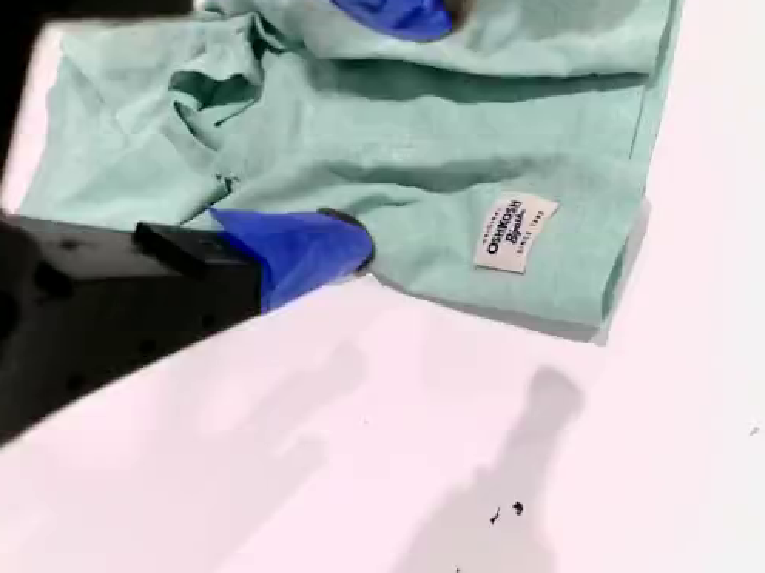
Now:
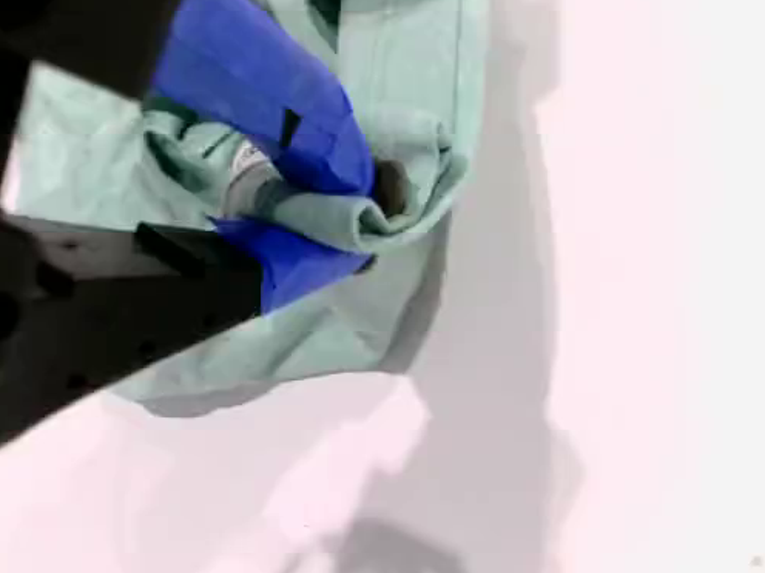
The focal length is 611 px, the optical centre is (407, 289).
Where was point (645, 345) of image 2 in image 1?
[671, 267]
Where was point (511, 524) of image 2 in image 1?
[545, 414]
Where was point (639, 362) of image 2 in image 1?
[665, 280]
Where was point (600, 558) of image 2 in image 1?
[622, 437]
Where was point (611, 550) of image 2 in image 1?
[632, 430]
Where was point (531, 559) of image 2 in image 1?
[560, 443]
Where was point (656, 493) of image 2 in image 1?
[672, 382]
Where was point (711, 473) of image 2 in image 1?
[719, 366]
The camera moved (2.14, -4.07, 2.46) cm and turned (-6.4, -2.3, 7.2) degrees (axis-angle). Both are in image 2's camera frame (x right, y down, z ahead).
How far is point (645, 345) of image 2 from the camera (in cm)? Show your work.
In image 1: (671, 267)
Lens distortion: small
Corrected for the turn = (671, 267) rotated by (6.4, 2.3, -7.2) degrees = (695, 161)
Disparity in y = 161 - 345 = -184 px
Pixels from centre = 161 - 289 = -128 px
Depth = (focal length * move down - pixels from centre * move ahead) / disparity = (611 * (-4.07) - (-128) * 2.46) / (-184) = (-2486.77 - (-314.88)) / (-184) = -2171.89 / (-184) = 11.8 cm
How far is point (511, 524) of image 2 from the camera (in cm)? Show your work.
In image 1: (545, 414)
Lens distortion: small
Corrected for the turn = (545, 414) rotated by (6.4, 2.3, -7.2) degrees = (579, 326)
Disparity in y = 326 - 524 = -198 px
Pixels from centre = 326 - 289 = 37 px
Depth = (focal length * move down - pixels from centre * move ahead) / disparity = (611 * (-4.07) - 37 * 2.46) / (-198) = (-2486.77 - 91.02) / (-198) = -2577.79 / (-198) = 13.0 cm
